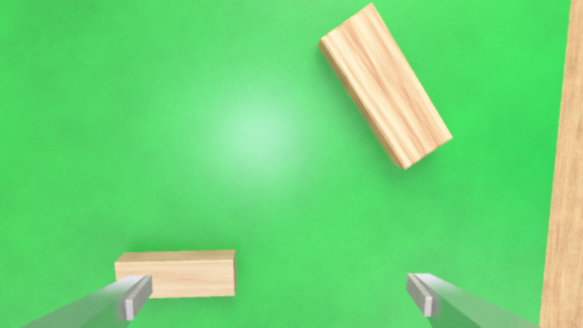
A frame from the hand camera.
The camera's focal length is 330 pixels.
**What left-right and up-down translation of the end effector aligns it with the block at 384,87, leaving depth alone? A rough figure will do.**
right: 52 millimeters, up: 79 millimeters

**How far forward of the tool tip is the block at 183,271, along the tool axis? A rough figure will do.**
~50 millimeters

**If we only count the gripper's forward direction, how far is the block at 384,87 from the fingertips? A rough figure will do.**
~43 millimeters

**Is point 2,236 left or right of the gripper, and by how much? A rough figure will do.**
left: 159 millimeters

